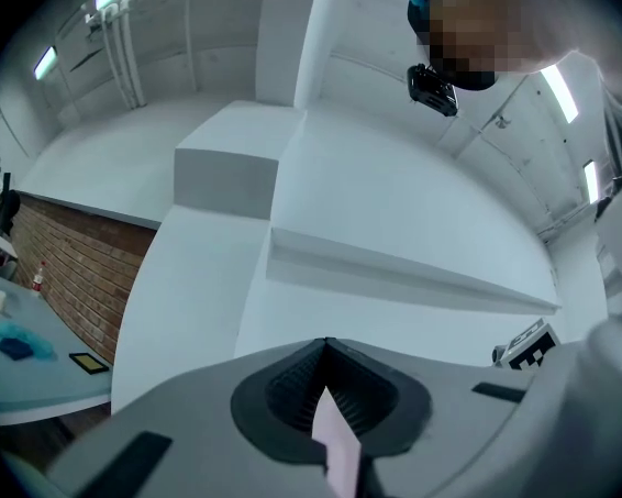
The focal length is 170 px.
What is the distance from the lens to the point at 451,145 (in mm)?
1379

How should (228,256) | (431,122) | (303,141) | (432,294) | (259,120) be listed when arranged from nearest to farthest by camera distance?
1. (228,256)
2. (259,120)
3. (432,294)
4. (303,141)
5. (431,122)

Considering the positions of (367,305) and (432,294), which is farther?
(432,294)

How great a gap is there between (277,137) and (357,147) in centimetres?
63.5

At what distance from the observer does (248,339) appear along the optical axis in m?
0.50

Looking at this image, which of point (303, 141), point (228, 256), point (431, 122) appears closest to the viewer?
point (228, 256)

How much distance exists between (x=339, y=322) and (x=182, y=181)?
811 millimetres

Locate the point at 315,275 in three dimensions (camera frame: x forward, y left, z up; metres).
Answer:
(0.707, -0.021, -0.114)

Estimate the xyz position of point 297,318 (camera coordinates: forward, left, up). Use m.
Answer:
(0.614, 0.056, -0.270)

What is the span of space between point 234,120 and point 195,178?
320mm

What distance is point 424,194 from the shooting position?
889mm

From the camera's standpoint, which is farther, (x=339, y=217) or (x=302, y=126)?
(x=302, y=126)

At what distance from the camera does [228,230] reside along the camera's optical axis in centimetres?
52.7

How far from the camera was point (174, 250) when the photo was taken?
0.47 m

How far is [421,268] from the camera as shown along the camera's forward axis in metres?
0.69

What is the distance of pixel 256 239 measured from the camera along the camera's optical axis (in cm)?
52.8

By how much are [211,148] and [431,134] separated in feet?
6.84

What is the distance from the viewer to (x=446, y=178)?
110.1 centimetres

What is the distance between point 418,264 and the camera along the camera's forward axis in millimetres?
658

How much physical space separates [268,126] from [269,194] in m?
0.32

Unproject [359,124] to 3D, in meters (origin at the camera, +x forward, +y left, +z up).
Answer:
(1.170, -0.389, 1.037)

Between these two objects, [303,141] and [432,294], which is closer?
[432,294]

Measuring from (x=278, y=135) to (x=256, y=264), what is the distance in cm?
48.2
